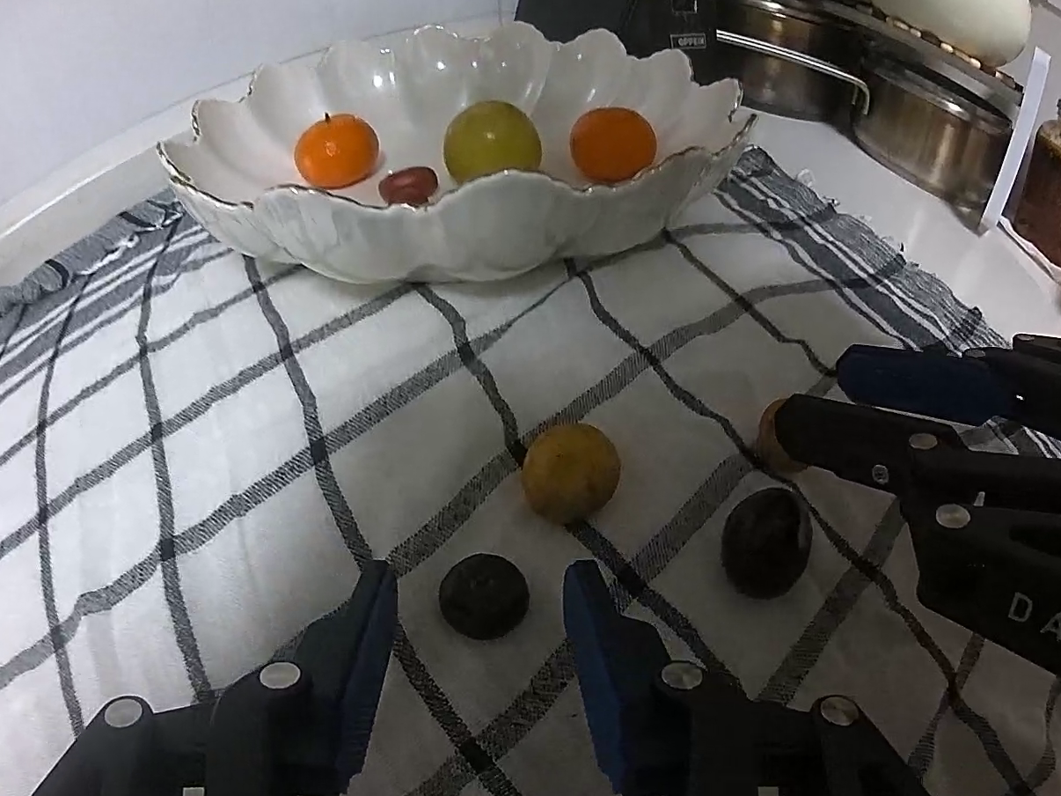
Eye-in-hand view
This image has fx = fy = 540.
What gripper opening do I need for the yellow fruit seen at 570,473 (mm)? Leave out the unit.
28

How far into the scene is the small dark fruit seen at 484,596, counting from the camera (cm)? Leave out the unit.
12.6

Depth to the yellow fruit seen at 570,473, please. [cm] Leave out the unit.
13.6

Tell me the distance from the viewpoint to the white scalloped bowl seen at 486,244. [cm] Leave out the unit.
15.9

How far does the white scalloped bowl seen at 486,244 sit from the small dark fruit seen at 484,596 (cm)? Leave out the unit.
10.3

